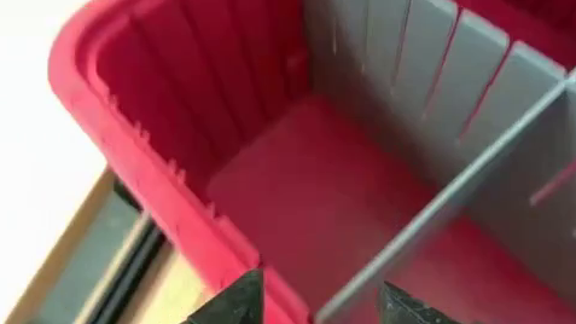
- how much left or right till im lined up with the grey divider at [480, 40]
- right 9.7 centimetres
- Give the along-axis distance from the fingertip plane to the grey divider at [480, 40].
- 13.4 centimetres
- State the up/down offset of the grey divider at [480, 40] from the gripper's pointing line in the end effector's frame.
- up 7.4 centimetres
